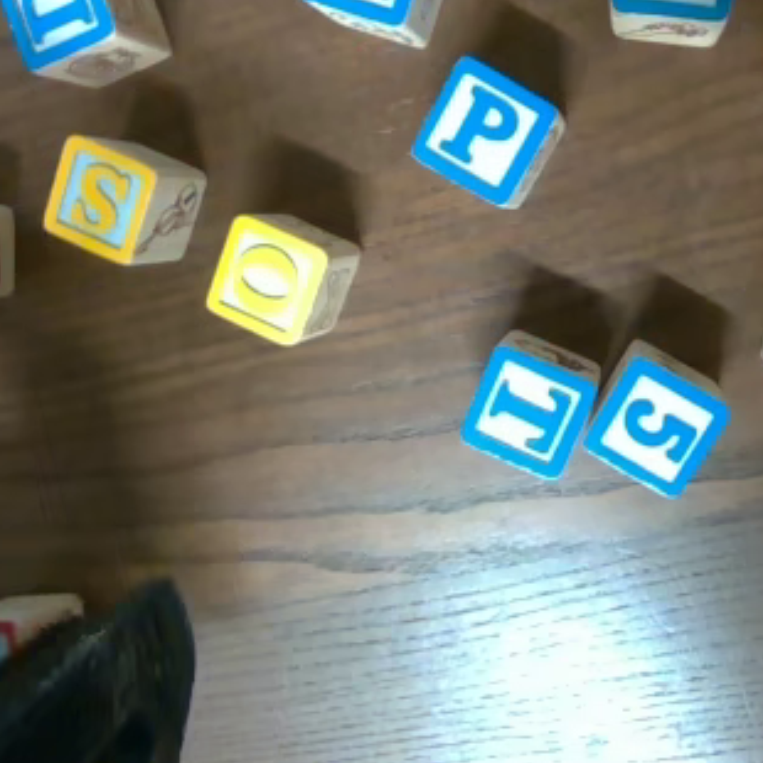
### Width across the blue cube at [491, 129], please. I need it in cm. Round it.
3 cm

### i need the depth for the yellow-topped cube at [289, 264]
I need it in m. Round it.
0.22 m

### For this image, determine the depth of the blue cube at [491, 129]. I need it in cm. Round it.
21 cm

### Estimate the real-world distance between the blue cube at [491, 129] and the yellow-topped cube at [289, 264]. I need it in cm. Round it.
7 cm

